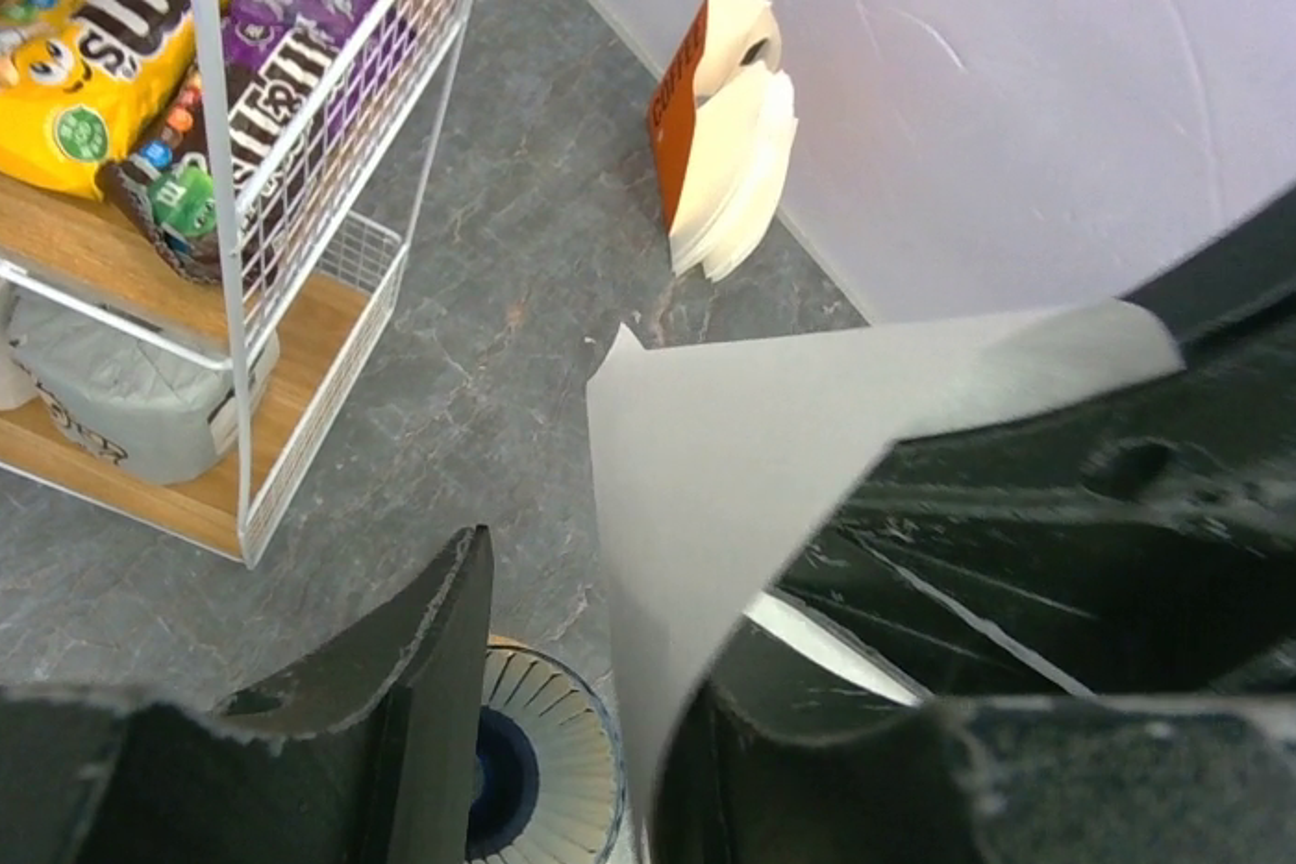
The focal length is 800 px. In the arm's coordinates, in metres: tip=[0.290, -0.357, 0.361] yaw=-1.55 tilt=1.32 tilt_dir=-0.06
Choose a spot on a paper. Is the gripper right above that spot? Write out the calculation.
Paper: at (741, 426)
Where the gripper would land: (556, 545)
Error right in the picture ≈ 0.010 m
Error up in the picture ≈ 0.003 m
Picture right, in the arm's axes = (cos(yaw), sin(yaw)) = (cos(-1.55), sin(-1.55)) = (0.021, -1.000)
Picture up, in the arm's axes = (-sin(yaw), cos(yaw)) = (1.000, 0.021)
Move = error right * picture right + error up * picture up = 0.010 * (0.021, -1.000) + 0.003 * (1.000, 0.021) = (0.003, -0.010) m
Goal = tip + move = (0.290, -0.357) + (0.003, -0.010) = (0.293, -0.367) m
Distance to move = sqrt(0.003^2 + (-0.010)^2) = 0.010 m
Lined up (within 0.02 m)? 0.010 < 0.02, so yes
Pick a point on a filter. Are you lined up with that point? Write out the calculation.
Filter: at (550, 776)
Where the gripper would land: (556, 545)
Error right in the picture ≈ 0.058 m
Error up in the picture ≈ -0.032 m
Picture right, in the arm's axes = (cos(yaw), sin(yaw)) = (cos(-1.55), sin(-1.55)) = (0.021, -1.000)
Picture up, in the arm's axes = (-sin(yaw), cos(yaw)) = (1.000, 0.021)
Move = error right * picture right + error up * picture up = 0.058 * (0.021, -1.000) + (-0.032) * (1.000, 0.021) = (-0.031, -0.059) m
Goal = tip + move = (0.290, -0.357) + (-0.031, -0.059) = (0.259, -0.416) m
Distance to move = sqrt((-0.031)^2 + (-0.059)^2) = 0.067 m
Lined up (within 0.02 m)? 0.067 >= 0.02, so no
